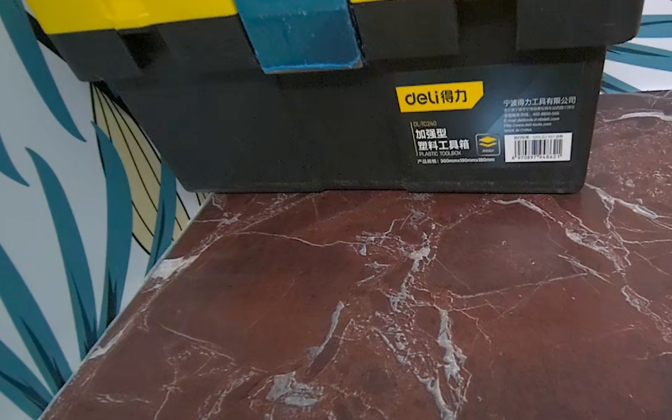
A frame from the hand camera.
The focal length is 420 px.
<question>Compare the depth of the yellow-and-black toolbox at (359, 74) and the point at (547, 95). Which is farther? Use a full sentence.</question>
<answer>Comparing the point at (547, 95) and the yellow-and-black toolbox at (359, 74), the more distant object is the yellow-and-black toolbox at (359, 74).</answer>
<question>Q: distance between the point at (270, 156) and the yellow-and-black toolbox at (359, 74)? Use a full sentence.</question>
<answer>A string stretched from the point at (270, 156) to the yellow-and-black toolbox at (359, 74) would measure 4.0 inches.</answer>
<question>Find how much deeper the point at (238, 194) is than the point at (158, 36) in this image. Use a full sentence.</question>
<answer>Taking the point at (158, 36) as the reference, the point at (238, 194) is farther away by 3.5 inches.</answer>
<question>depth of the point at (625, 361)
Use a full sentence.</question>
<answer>The depth of the point at (625, 361) is 6.8 inches.</answer>
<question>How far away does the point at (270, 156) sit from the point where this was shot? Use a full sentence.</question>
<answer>The camera is separated from the point at (270, 156) by 13.4 inches.</answer>
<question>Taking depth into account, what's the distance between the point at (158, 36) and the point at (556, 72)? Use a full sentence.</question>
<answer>A string stretched from the point at (158, 36) to the point at (556, 72) would measure 9.4 inches.</answer>
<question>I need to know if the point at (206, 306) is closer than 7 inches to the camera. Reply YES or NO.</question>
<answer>NO</answer>
